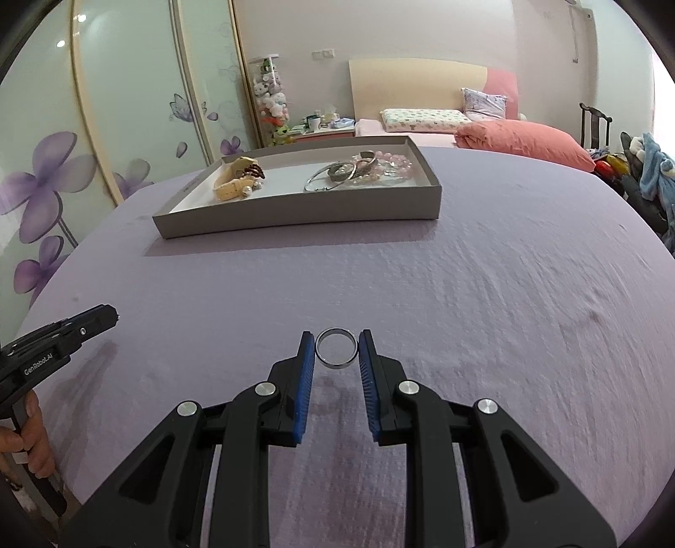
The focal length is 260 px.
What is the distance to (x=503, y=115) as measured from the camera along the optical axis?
154.1 cm

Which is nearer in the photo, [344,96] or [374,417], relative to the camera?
[374,417]

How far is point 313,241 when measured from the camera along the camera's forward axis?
229 millimetres

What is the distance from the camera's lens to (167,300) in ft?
0.640

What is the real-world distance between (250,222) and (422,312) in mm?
188

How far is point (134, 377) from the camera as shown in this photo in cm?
13.9

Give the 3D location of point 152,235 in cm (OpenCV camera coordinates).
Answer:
(-26.4, -5.5, 29.9)

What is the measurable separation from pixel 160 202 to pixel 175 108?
115.8 centimetres

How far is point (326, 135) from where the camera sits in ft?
5.823

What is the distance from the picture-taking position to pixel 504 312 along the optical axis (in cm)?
14.7

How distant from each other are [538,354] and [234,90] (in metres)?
2.305

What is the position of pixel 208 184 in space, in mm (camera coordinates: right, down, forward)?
(-210, -146, 369)

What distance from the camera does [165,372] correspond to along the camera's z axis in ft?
0.466

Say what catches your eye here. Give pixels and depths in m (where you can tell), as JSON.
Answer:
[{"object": "silver ring", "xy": [336, 349]}, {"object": "pink duvet", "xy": [527, 138], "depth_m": 0.833}, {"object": "grey tray", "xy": [295, 217], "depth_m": 0.244}, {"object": "purple bedspread", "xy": [464, 295], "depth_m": 0.163}, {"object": "cream watch strap", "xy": [232, 185], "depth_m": 0.313}]

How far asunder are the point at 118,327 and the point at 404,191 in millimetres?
294

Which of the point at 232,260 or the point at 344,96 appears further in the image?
the point at 344,96

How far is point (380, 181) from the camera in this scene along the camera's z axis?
30.3cm

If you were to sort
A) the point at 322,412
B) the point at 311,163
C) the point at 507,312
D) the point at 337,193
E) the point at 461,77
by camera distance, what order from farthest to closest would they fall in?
the point at 461,77 > the point at 311,163 > the point at 337,193 > the point at 507,312 > the point at 322,412
